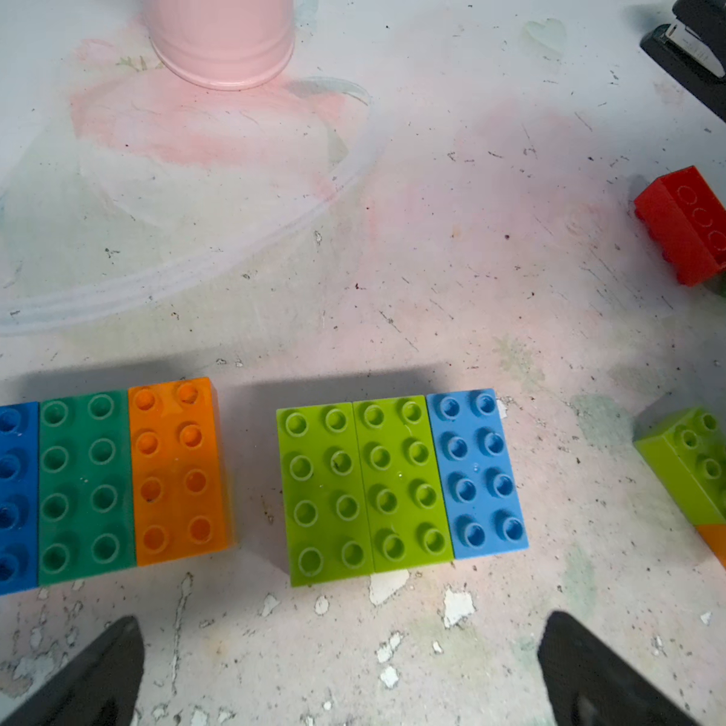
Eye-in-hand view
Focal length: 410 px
Measure how far the orange brick seen at [184, 525] is from the gripper's fingertips. Report lengths in centimetres. -> I estimate 8.0 cm.
State whether the green brick seen at [83, 492] appears left or right of the gripper. -> Left, as far as I can tell.
Looking at this photo, what's the depth of the black stapler? Report lengths in centimetres. -> It's roughly 28.1 cm from the lens.
What's the planar correction from the current tool axis to the black stapler? Report lengths in centimetres. -> Correction is 26.1 cm to the right and 15.5 cm up.
